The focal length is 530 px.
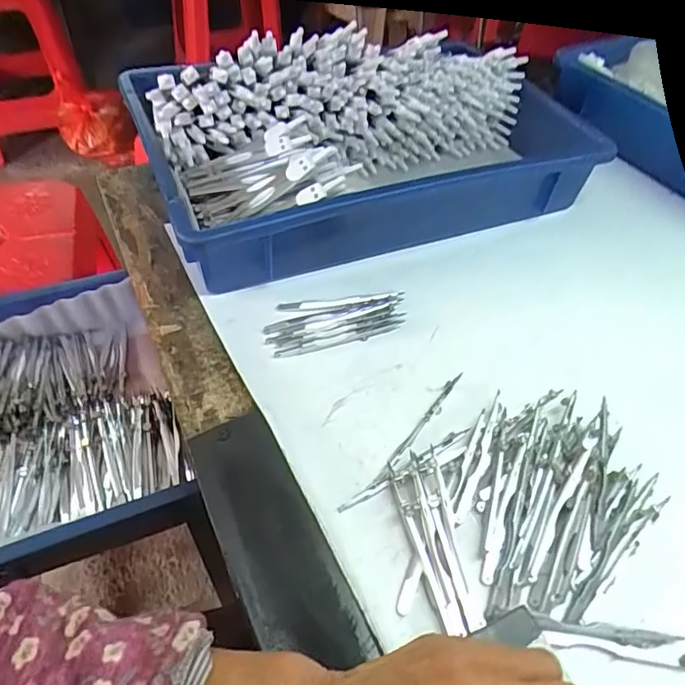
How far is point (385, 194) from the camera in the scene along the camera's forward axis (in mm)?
427

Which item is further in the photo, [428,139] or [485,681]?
[428,139]

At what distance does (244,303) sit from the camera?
44.3cm

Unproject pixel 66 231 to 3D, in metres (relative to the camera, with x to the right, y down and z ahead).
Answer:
(-0.403, -0.162, 0.766)

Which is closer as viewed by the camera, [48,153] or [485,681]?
[485,681]

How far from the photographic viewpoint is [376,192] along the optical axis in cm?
42.2

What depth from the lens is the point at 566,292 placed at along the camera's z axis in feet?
1.69

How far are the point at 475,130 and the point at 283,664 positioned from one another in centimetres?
56.5

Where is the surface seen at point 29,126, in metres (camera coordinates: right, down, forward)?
(-1.240, -0.859, 2.084)

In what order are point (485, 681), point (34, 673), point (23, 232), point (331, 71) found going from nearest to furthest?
point (485, 681), point (34, 673), point (331, 71), point (23, 232)

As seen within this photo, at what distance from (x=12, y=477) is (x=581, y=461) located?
46.7 cm

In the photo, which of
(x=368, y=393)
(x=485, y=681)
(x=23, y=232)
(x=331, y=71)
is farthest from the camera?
(x=23, y=232)

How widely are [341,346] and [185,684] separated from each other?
255 millimetres

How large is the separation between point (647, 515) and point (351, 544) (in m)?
0.20

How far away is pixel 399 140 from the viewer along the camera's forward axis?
56.1cm

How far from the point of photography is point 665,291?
1.716 ft

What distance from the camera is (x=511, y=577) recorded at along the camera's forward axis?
1.010 ft

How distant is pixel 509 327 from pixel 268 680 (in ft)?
1.12

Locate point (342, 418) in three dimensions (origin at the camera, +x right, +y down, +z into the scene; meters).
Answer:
(0.000, 0.054, 0.376)

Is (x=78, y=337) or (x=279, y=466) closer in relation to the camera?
(x=279, y=466)

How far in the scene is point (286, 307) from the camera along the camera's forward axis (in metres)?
0.43

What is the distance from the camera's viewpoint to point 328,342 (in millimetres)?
415

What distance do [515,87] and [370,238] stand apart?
0.29 metres
